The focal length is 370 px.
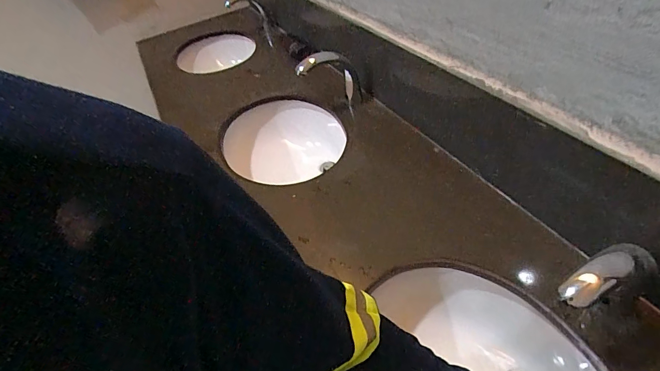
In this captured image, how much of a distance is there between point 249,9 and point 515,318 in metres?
1.48

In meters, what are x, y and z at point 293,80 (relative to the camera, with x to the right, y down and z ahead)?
(-0.150, -0.431, 1.516)

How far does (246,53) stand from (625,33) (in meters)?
1.41

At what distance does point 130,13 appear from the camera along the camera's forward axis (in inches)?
65.64

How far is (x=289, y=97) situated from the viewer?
3.904ft

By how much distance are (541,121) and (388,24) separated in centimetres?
47.2

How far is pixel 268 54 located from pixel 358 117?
0.68 metres

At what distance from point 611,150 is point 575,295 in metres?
0.22

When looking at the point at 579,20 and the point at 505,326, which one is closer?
the point at 579,20

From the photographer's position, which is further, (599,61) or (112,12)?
(112,12)

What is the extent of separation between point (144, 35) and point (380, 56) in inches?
51.37

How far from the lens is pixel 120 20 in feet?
5.51

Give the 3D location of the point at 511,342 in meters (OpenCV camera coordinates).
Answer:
(0.339, 0.294, 0.692)

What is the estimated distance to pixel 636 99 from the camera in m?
0.49

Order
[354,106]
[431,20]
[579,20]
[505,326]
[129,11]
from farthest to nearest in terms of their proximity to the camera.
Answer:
[129,11]
[354,106]
[431,20]
[505,326]
[579,20]

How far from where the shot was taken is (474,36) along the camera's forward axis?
676mm

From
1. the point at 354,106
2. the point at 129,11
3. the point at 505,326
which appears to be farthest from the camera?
the point at 129,11

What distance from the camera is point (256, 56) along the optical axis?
1.59 metres

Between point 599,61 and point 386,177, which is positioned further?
point 386,177

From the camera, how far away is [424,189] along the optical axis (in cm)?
84.6

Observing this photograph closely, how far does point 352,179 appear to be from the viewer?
91.1 centimetres

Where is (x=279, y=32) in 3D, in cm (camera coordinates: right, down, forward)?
(-19.9, -61.1, 147.2)

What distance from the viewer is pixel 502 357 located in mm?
702
